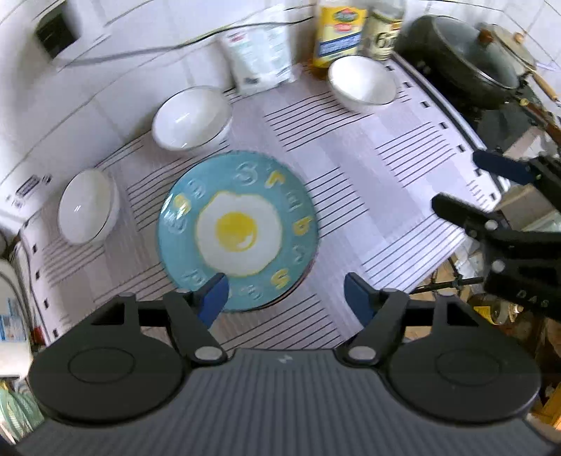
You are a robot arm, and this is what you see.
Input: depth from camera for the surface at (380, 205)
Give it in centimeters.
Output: 35.5
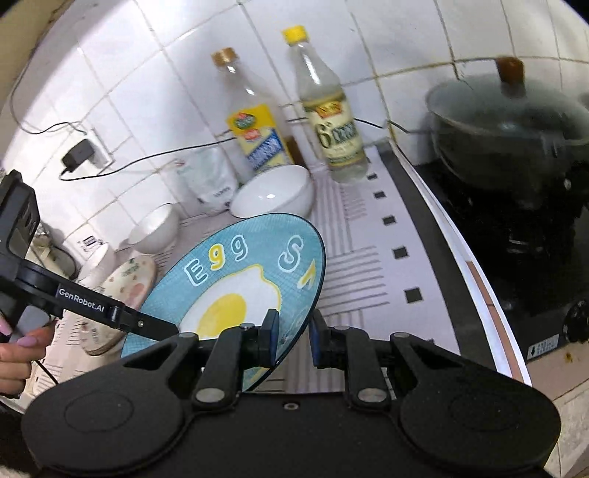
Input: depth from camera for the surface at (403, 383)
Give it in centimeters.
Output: 7.1
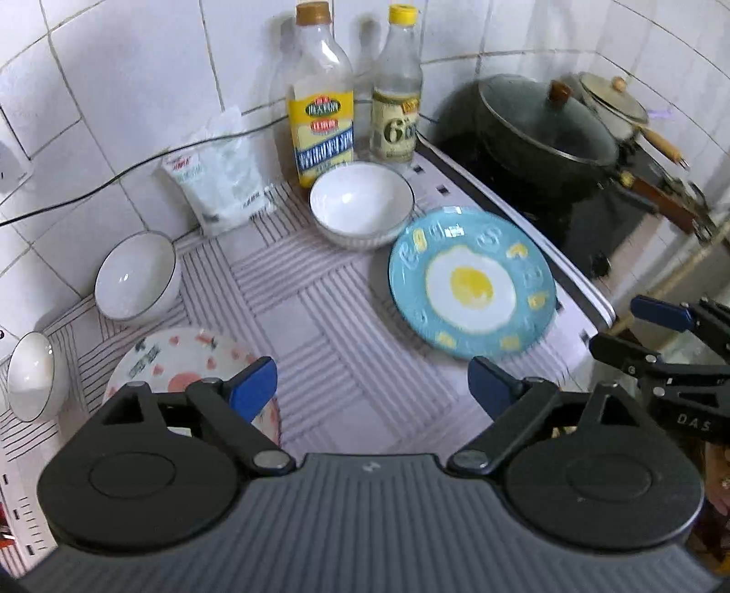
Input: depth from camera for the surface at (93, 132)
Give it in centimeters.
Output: 25.1
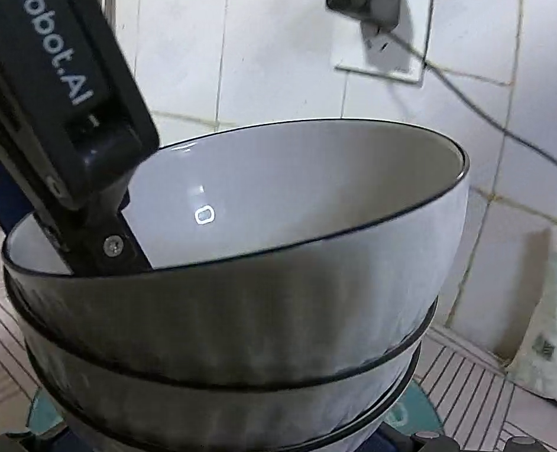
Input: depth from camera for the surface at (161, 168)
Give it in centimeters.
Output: 13.9
